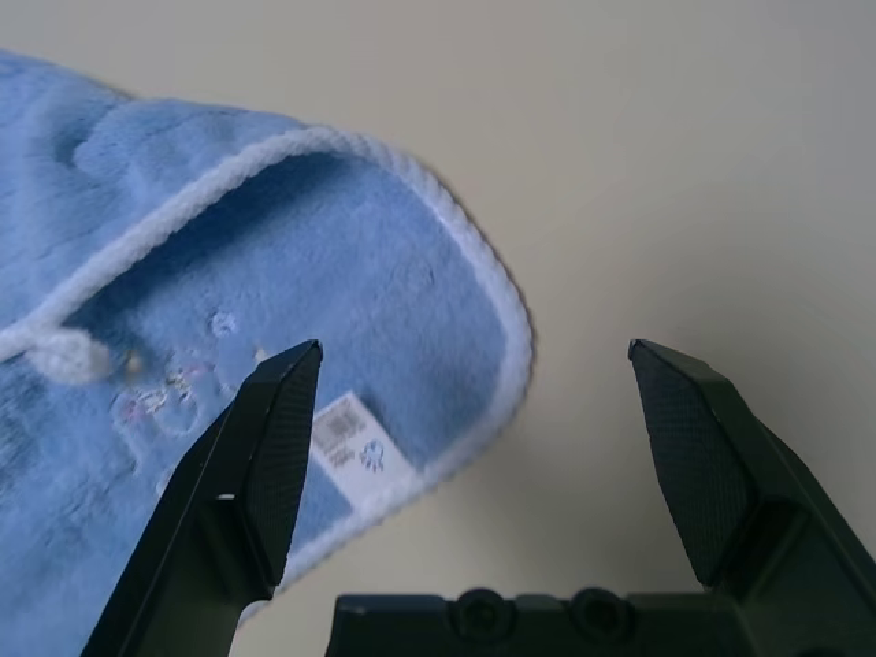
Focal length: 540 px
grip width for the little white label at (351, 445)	2.3 centimetres
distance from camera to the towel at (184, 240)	18.8 centimetres
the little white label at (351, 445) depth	17.9 centimetres
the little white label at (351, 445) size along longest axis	3.4 centimetres
